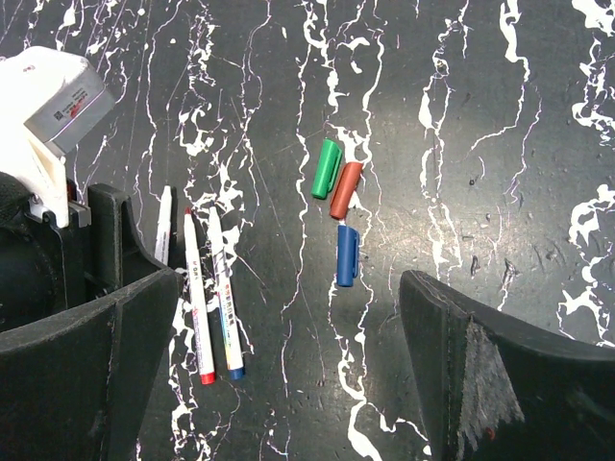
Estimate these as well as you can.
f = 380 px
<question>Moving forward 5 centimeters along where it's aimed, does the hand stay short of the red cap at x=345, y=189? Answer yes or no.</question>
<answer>Yes.</answer>
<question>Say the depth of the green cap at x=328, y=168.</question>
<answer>27 centimeters.</answer>
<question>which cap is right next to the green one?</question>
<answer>The red cap is right next to the green cap.</answer>
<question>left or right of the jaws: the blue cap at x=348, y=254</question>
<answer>Right.</answer>
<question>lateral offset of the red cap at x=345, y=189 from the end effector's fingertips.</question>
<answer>4 centimeters to the right.</answer>
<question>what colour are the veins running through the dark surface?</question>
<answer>The veins are white.</answer>
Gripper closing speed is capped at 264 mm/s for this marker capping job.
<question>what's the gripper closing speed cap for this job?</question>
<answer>The closing speed cap is 264 mm/s.</answer>
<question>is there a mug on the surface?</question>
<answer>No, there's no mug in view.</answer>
